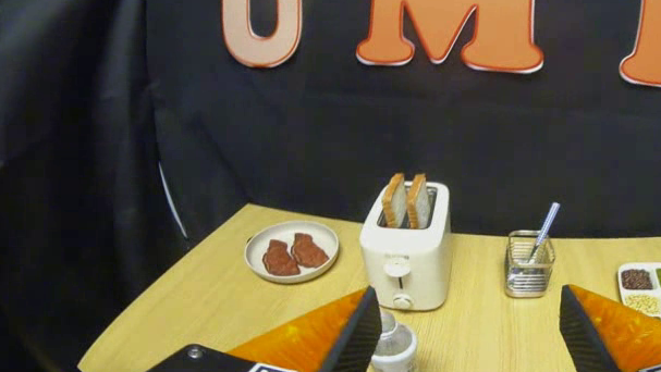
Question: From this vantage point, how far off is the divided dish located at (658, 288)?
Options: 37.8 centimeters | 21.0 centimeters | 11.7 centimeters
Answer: 37.8 centimeters

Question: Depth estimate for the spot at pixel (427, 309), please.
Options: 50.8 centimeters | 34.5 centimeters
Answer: 50.8 centimeters

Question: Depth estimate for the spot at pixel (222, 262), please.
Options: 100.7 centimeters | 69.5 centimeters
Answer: 69.5 centimeters

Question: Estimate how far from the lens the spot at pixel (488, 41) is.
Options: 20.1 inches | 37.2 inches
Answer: 20.1 inches

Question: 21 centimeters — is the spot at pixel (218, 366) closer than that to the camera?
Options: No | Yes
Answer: Yes

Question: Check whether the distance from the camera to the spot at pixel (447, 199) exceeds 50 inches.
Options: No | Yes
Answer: No

